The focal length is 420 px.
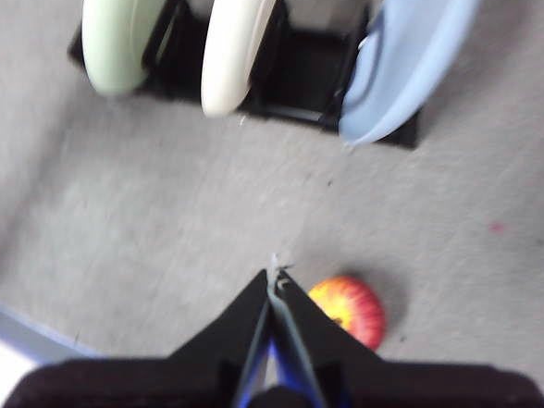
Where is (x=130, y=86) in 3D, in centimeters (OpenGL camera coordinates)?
(-15.9, 13.3, -47.3)

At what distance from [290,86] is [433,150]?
0.562ft

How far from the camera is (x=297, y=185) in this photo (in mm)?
449

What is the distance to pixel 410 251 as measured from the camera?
0.40m

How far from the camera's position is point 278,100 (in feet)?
1.55

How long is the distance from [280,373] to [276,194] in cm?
34.9

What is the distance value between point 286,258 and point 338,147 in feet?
0.43

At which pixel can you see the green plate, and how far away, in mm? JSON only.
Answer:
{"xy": [119, 30], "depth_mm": 394}

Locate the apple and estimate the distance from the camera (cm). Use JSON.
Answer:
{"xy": [349, 310], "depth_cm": 33.9}

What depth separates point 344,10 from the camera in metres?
0.49

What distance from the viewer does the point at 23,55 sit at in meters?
0.63

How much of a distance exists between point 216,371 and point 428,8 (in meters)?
0.31

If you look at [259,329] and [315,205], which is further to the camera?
[315,205]

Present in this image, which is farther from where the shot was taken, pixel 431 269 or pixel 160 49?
pixel 160 49

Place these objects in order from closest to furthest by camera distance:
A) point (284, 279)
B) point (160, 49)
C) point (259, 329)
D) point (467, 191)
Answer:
1. point (259, 329)
2. point (284, 279)
3. point (467, 191)
4. point (160, 49)

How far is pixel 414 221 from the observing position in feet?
1.33

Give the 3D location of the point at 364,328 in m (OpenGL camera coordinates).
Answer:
(0.074, -0.099, -0.333)

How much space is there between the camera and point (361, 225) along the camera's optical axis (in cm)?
41.9

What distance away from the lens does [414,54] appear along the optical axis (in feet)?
0.96
